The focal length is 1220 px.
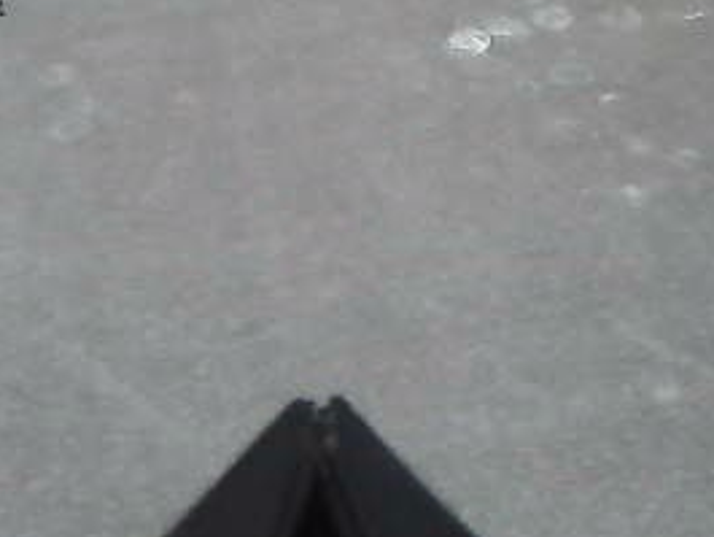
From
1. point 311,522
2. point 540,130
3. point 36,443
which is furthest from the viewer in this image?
point 540,130

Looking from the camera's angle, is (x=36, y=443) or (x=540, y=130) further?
(x=540, y=130)

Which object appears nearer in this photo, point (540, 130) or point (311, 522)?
point (311, 522)

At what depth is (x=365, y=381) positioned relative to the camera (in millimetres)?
299

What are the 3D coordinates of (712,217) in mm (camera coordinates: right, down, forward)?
(98, -14, 343)

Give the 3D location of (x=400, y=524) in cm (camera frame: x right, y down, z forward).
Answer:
(0.3, 2.1, 10.1)

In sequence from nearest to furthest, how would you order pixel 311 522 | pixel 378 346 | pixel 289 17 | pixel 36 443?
1. pixel 311 522
2. pixel 36 443
3. pixel 378 346
4. pixel 289 17

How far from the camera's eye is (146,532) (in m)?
0.27

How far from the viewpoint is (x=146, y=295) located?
32.8 cm

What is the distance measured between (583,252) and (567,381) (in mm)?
51

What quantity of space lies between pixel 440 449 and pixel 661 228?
103 mm

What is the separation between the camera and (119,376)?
30.5 centimetres

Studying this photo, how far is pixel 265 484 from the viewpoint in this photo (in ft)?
0.36

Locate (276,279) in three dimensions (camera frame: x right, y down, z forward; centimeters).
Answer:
(-2.2, 0.3, 33.1)

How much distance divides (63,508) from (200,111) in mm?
168

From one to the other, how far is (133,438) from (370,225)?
9.8 cm

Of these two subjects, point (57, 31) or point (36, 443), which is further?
point (57, 31)

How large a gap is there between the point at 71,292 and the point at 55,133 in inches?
3.37

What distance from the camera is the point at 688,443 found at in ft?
0.91

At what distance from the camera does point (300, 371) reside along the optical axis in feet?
0.99

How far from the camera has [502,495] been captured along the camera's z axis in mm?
270

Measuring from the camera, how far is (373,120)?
1.288 feet

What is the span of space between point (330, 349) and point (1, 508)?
87mm
